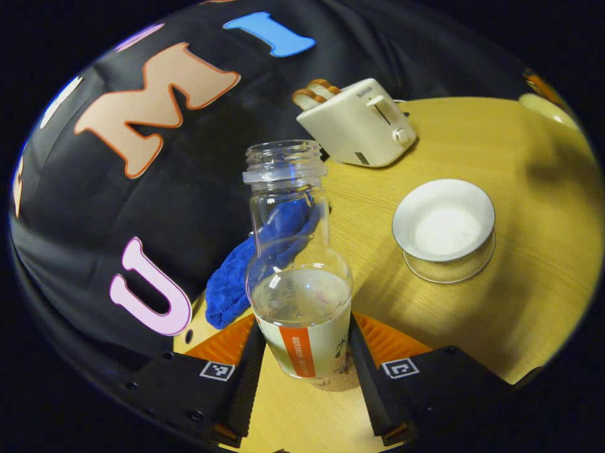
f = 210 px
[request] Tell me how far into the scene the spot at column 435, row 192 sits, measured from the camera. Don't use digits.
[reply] fifteen centimetres
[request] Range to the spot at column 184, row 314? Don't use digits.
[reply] forty-four centimetres
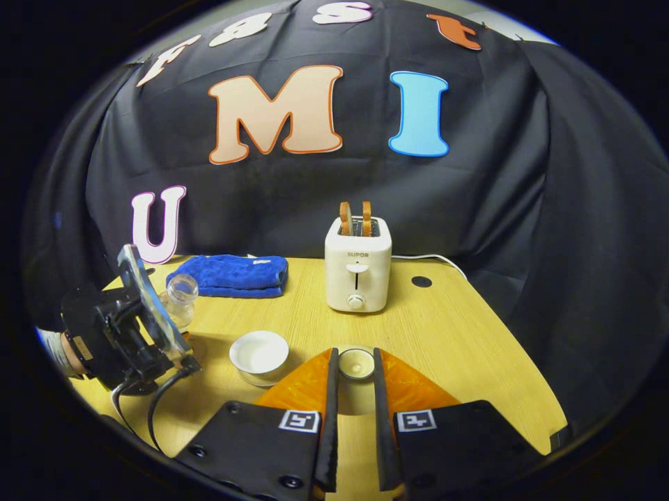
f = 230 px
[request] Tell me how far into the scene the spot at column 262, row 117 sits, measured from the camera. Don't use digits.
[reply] fifty centimetres
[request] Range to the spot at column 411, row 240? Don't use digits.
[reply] sixty-four centimetres
